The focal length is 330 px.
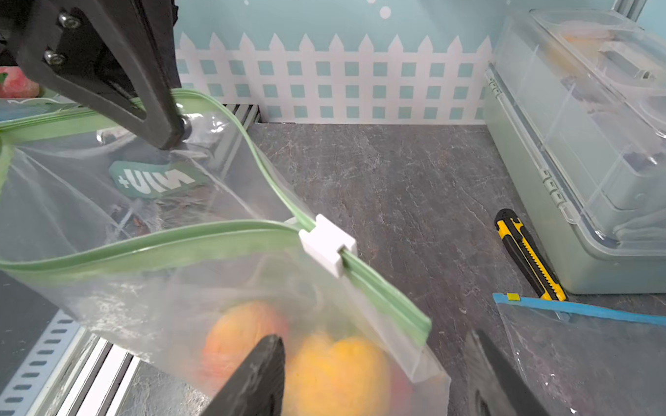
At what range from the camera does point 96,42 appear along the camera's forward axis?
0.170 m

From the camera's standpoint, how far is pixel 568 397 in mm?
340

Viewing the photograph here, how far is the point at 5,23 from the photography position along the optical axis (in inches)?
6.46

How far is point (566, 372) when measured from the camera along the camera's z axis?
35.2cm

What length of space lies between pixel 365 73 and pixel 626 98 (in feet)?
1.523

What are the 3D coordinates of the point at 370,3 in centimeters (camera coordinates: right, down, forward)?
(7.1, -35.4, 57.7)

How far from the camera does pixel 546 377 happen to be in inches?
13.77

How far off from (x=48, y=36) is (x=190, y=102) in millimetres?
66

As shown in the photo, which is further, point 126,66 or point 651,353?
point 651,353

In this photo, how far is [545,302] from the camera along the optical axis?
39.7 centimetres

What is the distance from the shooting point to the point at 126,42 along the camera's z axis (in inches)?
5.97

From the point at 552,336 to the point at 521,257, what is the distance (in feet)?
0.328

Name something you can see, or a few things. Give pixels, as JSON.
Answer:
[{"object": "peach", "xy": [337, 379]}, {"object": "small white slider", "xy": [328, 243]}]

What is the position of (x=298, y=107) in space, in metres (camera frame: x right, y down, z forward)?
(-0.074, -0.215, 0.745)

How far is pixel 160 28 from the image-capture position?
6.56 inches

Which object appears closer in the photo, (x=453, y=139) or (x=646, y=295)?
(x=646, y=295)

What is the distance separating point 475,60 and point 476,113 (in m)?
0.125

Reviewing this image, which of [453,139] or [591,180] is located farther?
[453,139]
